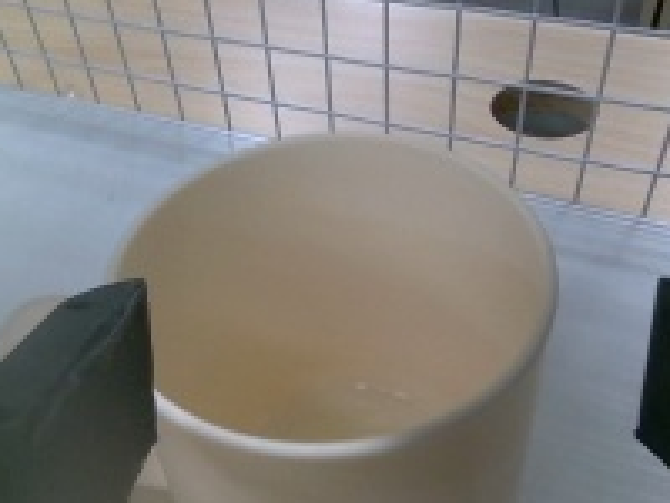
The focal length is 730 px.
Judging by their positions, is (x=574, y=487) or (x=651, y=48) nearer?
(x=574, y=487)

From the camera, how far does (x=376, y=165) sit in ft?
0.54

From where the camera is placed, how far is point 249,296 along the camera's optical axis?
18.7cm

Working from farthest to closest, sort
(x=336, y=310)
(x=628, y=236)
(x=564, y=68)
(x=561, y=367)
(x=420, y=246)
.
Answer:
(x=564, y=68)
(x=628, y=236)
(x=561, y=367)
(x=336, y=310)
(x=420, y=246)

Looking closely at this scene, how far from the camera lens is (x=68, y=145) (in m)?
0.33

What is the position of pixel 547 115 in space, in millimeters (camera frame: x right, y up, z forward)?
(98, 62, 338)

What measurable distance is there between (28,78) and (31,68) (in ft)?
0.04

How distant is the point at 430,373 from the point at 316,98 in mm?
191

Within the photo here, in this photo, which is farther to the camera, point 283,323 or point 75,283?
point 75,283

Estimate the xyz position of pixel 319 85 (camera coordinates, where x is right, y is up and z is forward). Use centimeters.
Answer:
(-0.7, 8.1, 36.1)

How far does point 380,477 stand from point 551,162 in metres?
0.22

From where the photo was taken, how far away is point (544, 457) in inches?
7.87

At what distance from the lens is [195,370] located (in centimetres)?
18.2

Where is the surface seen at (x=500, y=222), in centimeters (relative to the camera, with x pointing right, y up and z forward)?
(3.4, 0.6, 14.8)

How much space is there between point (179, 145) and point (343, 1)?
15.7cm

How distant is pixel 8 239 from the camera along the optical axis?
0.29 metres

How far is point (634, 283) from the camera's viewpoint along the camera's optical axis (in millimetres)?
245

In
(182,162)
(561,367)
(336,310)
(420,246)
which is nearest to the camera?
(420,246)

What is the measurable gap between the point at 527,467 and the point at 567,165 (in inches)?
5.75

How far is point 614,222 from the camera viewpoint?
0.27 m

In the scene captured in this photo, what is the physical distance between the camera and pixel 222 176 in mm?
165

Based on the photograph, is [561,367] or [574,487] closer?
[574,487]

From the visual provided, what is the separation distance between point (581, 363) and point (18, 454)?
0.626ft
